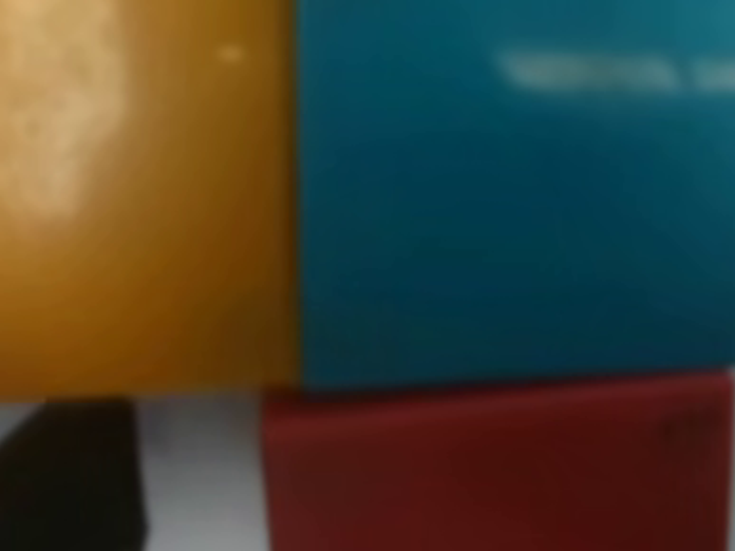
| depth to the red cube @ (494, 481) (centimetres) | 10 |
| shift to point the fingers at the orange cube @ (29, 130) (centimetres) | left: 3 / up: 4 |
